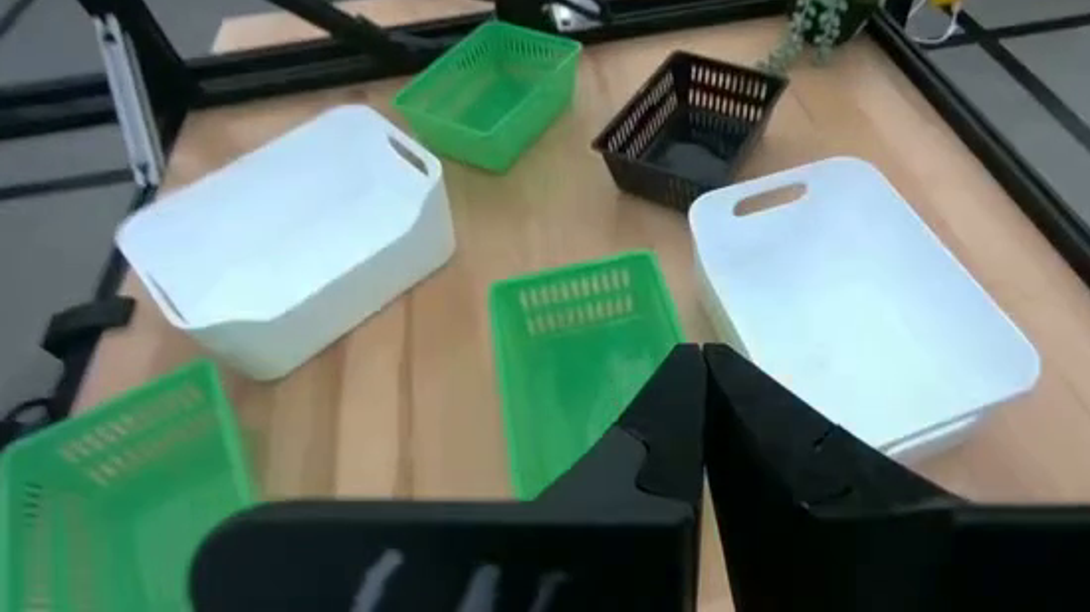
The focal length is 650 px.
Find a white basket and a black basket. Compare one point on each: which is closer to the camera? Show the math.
White basket: at (284, 246), depth ≈ 50.5 cm
Black basket: at (676, 143), depth ≈ 57.6 cm
Comparison: 50.5 < 57.6
Closer: white basket
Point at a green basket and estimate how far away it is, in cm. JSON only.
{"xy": [482, 103], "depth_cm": 61.8}
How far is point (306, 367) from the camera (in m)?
0.439
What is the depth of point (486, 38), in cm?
61.0
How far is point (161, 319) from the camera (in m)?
0.473
